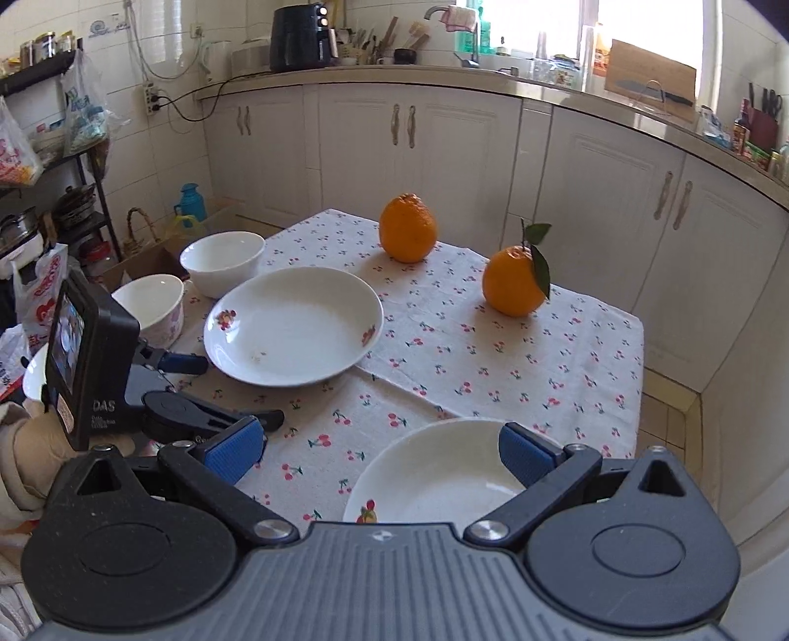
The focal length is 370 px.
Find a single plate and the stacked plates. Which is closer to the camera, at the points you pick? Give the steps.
Single plate: pixel (293, 326), depth ≈ 39.8 cm
Stacked plates: pixel (433, 474), depth ≈ 26.1 cm
Comparison: 26.1 < 39.8
Closer to the camera: stacked plates
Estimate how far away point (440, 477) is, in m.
0.263
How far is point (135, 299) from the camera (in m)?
0.374
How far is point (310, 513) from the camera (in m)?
0.242
